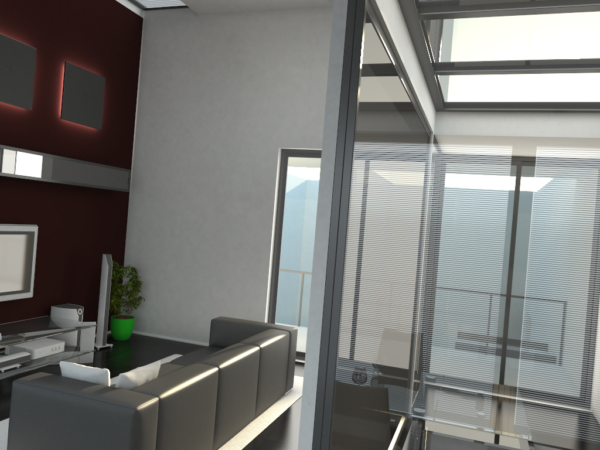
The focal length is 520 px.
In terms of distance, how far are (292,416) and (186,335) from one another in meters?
2.85

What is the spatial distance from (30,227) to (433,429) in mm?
5237

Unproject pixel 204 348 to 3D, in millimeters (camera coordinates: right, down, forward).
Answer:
(-986, 1269, 5346)

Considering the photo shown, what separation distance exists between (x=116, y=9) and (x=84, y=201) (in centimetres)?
260

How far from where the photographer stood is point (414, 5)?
5.56 feet

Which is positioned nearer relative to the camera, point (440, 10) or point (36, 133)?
point (440, 10)

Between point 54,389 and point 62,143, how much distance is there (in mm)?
3952

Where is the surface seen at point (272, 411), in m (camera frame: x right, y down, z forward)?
(-0.26, 1.71, 4.77)

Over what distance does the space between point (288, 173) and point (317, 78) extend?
126 cm

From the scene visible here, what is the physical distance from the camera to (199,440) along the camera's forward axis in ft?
11.7

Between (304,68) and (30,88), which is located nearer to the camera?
(30,88)

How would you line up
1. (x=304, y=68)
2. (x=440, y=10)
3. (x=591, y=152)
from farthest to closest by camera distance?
(x=304, y=68) → (x=440, y=10) → (x=591, y=152)

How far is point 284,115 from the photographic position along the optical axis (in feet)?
22.0

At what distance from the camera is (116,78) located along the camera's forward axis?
7.03m

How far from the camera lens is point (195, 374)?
3553 mm

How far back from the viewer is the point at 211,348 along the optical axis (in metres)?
5.34

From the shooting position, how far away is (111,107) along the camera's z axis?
6966 millimetres

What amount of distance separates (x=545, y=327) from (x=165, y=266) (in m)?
6.27

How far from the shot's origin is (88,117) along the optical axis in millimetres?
6518

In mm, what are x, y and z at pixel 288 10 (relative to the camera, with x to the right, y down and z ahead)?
(-148, -2772, 6727)

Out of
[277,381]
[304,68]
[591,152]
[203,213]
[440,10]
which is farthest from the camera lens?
[203,213]

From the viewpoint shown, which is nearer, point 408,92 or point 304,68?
point 408,92

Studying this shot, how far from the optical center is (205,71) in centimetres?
711
